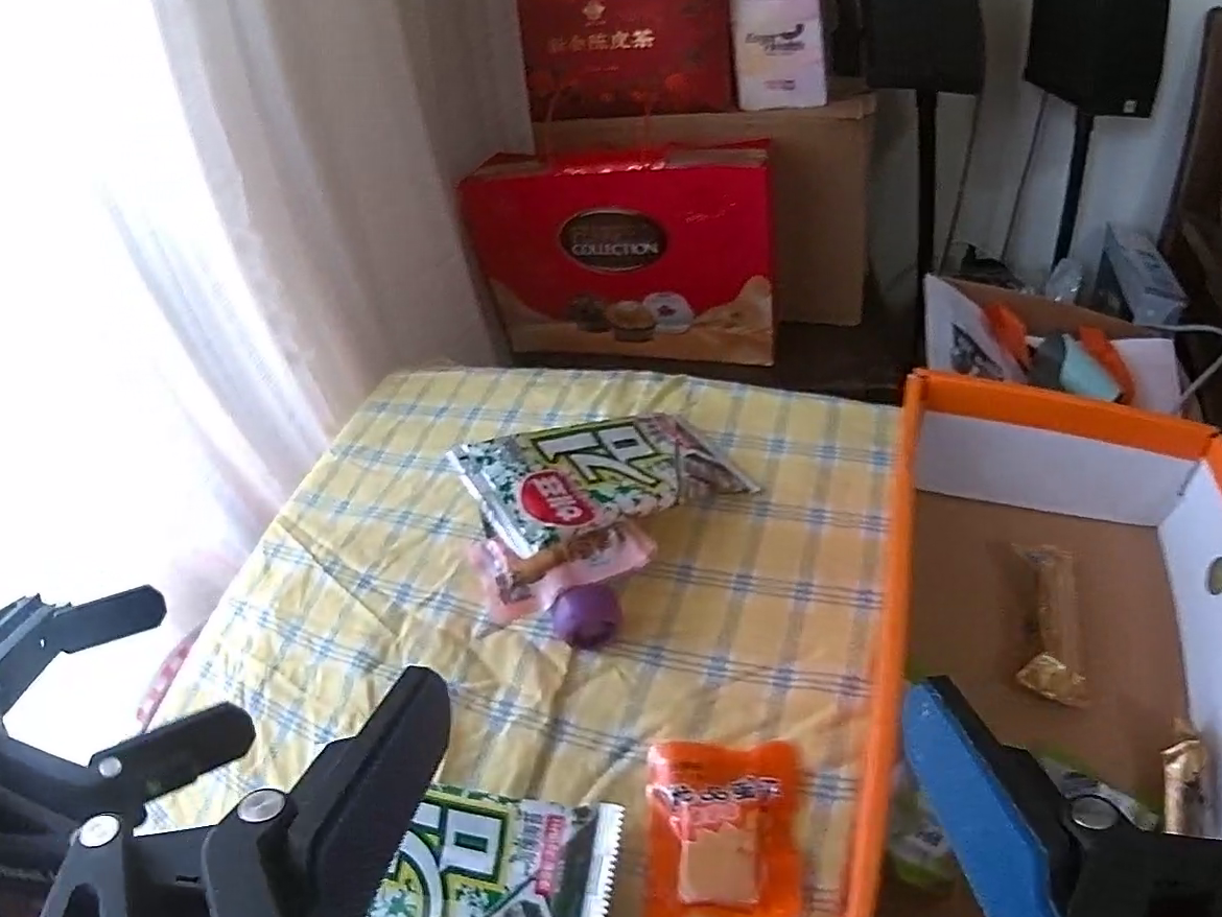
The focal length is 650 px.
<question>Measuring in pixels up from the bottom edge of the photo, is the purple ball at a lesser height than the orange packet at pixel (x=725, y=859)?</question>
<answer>No.</answer>
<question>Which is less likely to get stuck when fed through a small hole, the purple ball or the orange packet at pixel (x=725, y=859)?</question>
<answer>The purple ball.</answer>
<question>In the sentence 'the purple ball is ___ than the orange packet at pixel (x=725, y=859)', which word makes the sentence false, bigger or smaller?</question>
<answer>Bigger.</answer>
